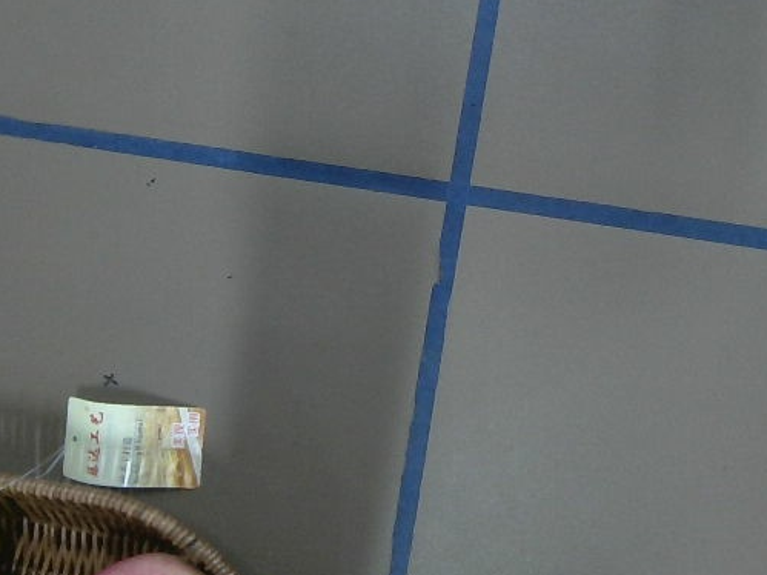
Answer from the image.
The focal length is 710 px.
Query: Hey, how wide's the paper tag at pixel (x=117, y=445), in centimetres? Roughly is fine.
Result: 4 centimetres, roughly.
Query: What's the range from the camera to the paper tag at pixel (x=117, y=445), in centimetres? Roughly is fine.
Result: I'd estimate 36 centimetres.
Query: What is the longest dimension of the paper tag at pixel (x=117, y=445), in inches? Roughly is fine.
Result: Around 3 inches long.
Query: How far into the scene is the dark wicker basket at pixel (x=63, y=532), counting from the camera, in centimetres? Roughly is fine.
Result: 36 centimetres.
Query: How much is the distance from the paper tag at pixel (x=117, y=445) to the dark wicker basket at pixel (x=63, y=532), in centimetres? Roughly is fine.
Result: Around 5 centimetres, point to point.
